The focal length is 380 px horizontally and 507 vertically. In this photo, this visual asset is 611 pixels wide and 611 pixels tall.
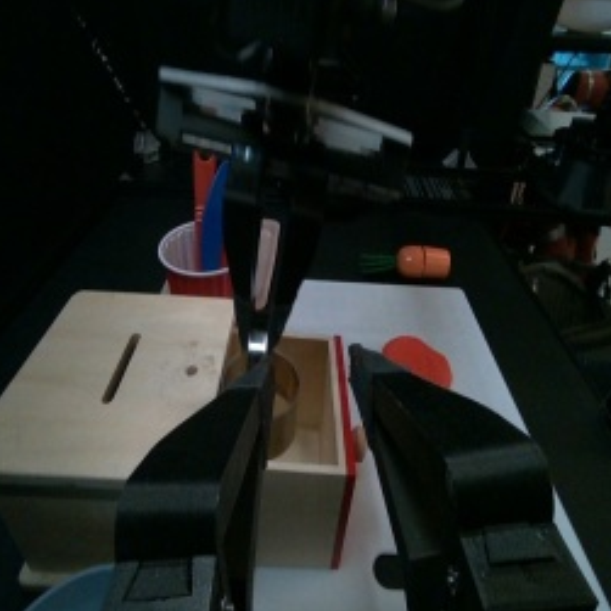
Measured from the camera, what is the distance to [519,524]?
0.235 feet

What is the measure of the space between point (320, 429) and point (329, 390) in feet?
0.17

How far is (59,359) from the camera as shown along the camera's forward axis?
10.37 inches

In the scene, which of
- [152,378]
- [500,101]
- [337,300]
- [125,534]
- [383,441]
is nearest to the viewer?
[125,534]

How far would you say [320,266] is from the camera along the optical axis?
0.54 metres

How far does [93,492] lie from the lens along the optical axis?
215 millimetres

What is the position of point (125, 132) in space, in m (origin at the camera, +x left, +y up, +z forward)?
(0.351, 0.253, 0.735)

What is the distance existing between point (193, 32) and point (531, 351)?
2.360 feet

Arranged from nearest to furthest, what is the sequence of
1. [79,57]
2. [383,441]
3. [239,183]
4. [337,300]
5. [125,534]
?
[125,534] → [383,441] → [239,183] → [337,300] → [79,57]

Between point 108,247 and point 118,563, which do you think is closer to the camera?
point 118,563

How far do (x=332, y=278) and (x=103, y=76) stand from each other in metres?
0.49

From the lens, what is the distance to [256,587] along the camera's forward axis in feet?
0.87

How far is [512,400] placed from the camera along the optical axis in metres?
0.39

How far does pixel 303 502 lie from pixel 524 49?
0.82m

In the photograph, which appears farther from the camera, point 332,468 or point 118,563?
point 332,468

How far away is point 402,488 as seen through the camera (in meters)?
0.11

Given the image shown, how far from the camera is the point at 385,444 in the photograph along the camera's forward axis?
119mm

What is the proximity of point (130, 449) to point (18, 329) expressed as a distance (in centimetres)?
32.7

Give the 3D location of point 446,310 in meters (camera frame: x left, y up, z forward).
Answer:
(-0.178, -0.005, 0.480)

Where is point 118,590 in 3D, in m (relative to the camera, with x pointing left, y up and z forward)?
(0.033, -0.038, 0.067)

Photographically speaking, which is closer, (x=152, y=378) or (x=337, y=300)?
(x=152, y=378)

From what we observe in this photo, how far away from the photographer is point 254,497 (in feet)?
0.36
